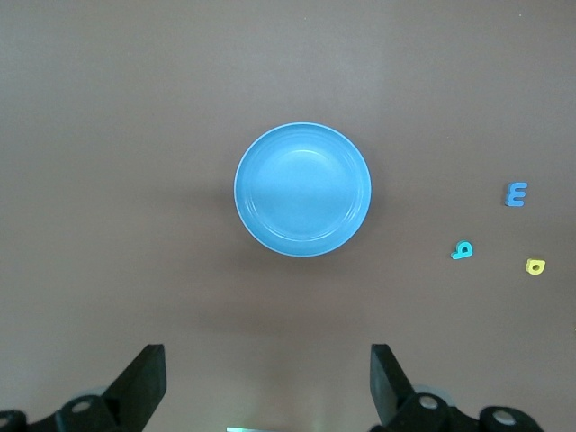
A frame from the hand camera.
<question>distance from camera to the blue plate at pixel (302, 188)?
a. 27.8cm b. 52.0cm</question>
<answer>b</answer>
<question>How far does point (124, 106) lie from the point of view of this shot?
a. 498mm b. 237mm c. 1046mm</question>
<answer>a</answer>
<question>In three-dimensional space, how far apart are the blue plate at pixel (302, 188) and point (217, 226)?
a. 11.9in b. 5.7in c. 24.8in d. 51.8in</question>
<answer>b</answer>
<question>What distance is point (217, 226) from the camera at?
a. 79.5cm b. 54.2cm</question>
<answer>b</answer>
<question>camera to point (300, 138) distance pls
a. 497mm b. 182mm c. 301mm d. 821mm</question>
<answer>a</answer>
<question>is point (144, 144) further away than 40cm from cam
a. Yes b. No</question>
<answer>a</answer>
